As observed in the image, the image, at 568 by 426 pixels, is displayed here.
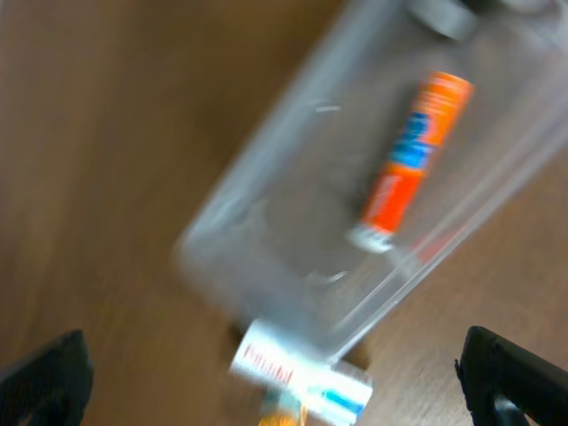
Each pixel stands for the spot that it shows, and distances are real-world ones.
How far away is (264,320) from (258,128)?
0.606 feet

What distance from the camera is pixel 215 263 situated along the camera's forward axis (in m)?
0.379

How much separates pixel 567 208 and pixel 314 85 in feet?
0.746

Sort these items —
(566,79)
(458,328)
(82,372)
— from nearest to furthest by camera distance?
(82,372) < (566,79) < (458,328)

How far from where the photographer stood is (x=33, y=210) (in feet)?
1.365

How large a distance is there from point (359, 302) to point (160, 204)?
0.703ft

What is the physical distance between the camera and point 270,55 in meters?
0.333

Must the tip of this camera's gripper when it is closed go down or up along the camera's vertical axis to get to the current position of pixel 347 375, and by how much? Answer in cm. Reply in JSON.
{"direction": "down", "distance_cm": 10.9}

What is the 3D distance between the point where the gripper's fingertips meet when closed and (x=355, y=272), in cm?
26.5

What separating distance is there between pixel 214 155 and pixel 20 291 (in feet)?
0.965

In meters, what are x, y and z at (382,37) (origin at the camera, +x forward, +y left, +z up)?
(0.311, -0.080, 0.142)

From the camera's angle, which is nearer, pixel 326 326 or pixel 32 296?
pixel 326 326

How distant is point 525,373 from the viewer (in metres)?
0.072

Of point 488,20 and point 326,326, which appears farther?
point 326,326

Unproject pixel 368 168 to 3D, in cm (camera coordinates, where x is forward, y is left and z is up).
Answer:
(33.1, -7.3, 3.8)

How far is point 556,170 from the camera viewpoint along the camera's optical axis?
0.989ft

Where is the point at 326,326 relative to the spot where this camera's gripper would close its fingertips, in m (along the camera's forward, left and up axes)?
(0.271, -0.042, -0.074)

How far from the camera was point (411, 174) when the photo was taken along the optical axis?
0.304 meters

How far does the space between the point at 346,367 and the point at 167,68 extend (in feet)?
1.060

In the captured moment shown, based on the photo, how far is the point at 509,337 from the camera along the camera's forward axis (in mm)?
332

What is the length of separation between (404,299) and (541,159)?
0.160 meters

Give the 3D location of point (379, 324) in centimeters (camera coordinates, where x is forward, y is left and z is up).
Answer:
(35.4, -8.8, -10.3)

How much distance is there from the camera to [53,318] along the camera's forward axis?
17.21 inches

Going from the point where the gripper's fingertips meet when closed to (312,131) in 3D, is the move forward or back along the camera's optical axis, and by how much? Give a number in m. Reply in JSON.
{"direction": "forward", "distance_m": 0.241}

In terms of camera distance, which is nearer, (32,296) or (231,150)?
(231,150)

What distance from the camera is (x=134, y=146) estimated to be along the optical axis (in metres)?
0.376

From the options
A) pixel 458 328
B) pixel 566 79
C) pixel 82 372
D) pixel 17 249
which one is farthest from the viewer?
pixel 17 249
